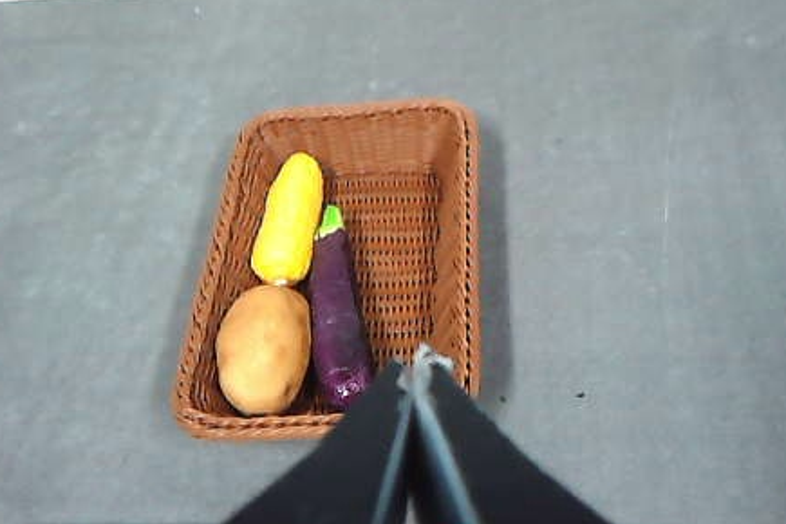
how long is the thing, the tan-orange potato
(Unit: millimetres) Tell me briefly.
That's around 84 mm.
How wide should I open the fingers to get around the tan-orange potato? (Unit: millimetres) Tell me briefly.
Maybe 59 mm.
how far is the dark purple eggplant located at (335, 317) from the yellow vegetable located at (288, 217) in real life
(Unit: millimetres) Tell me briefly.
Around 96 mm.
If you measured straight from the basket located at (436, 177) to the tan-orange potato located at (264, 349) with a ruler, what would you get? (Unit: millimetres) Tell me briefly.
Close to 230 mm.
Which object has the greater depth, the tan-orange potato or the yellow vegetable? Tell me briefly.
That would be the yellow vegetable.
